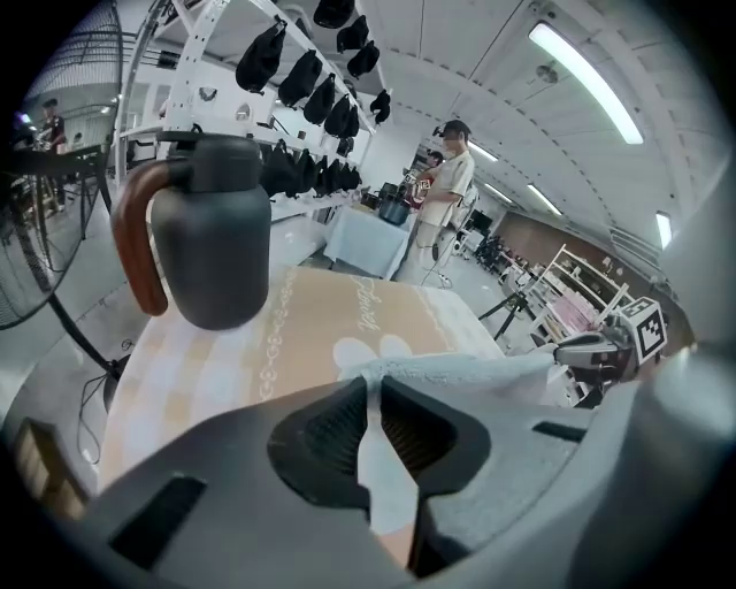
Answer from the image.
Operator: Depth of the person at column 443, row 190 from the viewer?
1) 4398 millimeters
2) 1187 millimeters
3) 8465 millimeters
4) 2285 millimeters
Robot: 2
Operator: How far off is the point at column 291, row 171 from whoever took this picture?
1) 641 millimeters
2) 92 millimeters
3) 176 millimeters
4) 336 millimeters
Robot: 1
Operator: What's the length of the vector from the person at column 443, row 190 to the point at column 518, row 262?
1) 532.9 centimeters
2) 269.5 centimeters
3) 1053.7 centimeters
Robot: 1
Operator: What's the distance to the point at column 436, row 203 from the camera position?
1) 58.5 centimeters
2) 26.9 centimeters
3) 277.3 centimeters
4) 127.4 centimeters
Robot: 4
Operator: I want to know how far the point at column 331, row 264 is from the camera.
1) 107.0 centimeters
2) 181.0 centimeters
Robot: 2
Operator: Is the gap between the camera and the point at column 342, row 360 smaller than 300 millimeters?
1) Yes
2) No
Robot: 1
